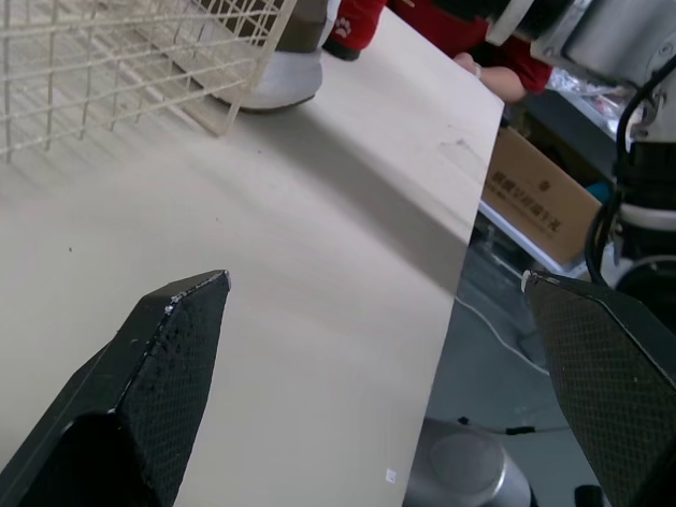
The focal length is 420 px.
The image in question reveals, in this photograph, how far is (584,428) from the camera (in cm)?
7.6

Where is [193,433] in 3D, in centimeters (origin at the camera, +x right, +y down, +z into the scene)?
(-2.7, 3.4, 7.9)

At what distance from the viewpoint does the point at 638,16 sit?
21.9 centimetres

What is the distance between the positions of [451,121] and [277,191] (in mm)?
297

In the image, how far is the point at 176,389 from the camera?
71 millimetres

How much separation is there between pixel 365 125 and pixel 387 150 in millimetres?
30

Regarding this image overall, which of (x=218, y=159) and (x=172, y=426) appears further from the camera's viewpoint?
(x=218, y=159)

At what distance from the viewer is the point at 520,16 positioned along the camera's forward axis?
0.223 meters

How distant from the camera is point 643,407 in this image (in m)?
0.062

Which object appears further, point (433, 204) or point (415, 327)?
point (433, 204)

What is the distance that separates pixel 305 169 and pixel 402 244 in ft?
0.265

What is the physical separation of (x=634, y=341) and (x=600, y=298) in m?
0.013

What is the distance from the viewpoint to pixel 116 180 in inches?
7.64

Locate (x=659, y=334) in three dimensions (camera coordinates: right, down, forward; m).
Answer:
(0.050, 0.013, 0.065)

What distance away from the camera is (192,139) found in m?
0.237

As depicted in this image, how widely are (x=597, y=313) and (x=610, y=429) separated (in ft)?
0.063

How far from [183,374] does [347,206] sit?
0.694 feet

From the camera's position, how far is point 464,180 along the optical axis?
39.8cm

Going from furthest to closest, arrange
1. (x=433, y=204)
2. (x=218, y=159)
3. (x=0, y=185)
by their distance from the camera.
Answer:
(x=433, y=204), (x=218, y=159), (x=0, y=185)

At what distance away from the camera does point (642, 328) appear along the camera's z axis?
6.7 cm

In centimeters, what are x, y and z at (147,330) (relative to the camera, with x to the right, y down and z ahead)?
(-3.0, 1.2, 6.7)

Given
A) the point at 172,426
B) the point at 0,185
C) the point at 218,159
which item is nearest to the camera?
the point at 172,426
